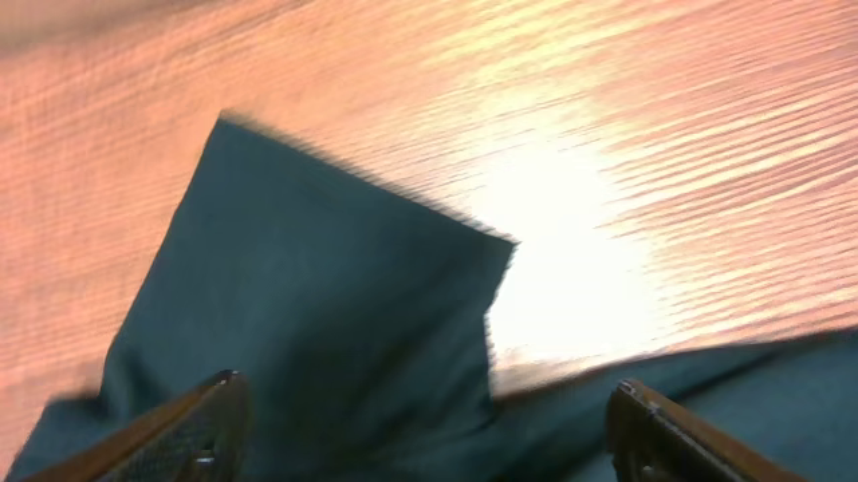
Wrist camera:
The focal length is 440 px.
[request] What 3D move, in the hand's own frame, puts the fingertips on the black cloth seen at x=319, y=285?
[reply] Left by 5.0 centimetres, then down by 3.4 centimetres, then forward by 10.0 centimetres.
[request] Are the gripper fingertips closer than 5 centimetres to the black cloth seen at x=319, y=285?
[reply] Nope.
